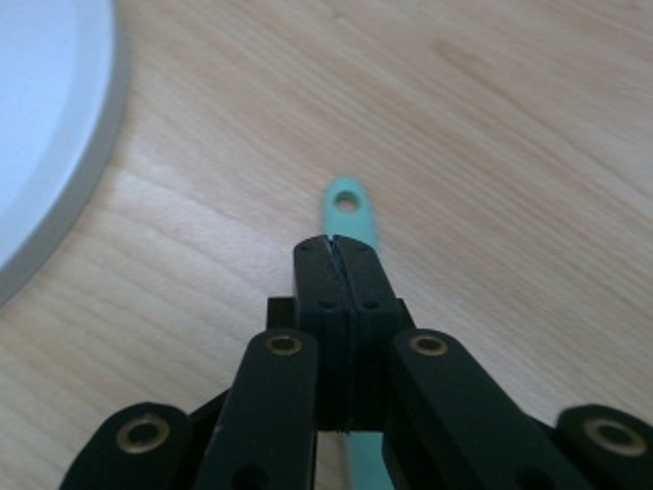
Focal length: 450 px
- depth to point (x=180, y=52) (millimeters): 150
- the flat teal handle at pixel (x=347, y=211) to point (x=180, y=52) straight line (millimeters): 82
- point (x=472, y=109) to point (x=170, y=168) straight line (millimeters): 100
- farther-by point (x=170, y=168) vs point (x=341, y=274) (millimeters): 45
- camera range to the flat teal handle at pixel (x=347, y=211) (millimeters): 137
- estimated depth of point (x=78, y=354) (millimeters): 117
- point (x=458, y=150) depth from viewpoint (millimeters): 144
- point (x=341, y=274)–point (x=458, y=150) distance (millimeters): 75
